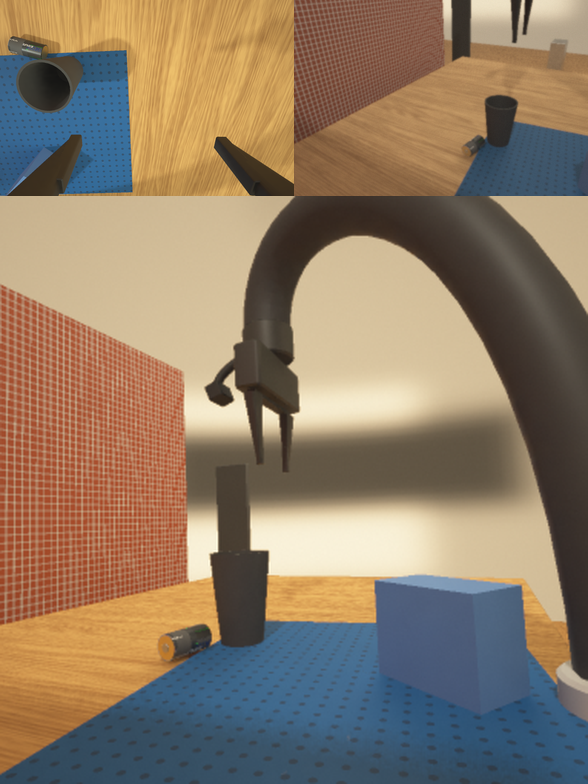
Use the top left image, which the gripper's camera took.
Input: After a 0.4 metres push forward along its pointing axis, is the end effector still shy of the battery?
[a] No
[b] Yes
Output: [a]
Input: tool tip to the cup, distance please
[a] 0.22 metres
[b] 0.10 metres
Output: [a]
Input: Operator question: is the battery on the right of the gripper?
[a] No
[b] Yes
Output: [a]
Input: In the picture from the camera on the wrist, what's the up/down difference between the battery and the gripper's direction line?
[a] up by 0.04 metres
[b] down by 0.04 metres
Output: [a]
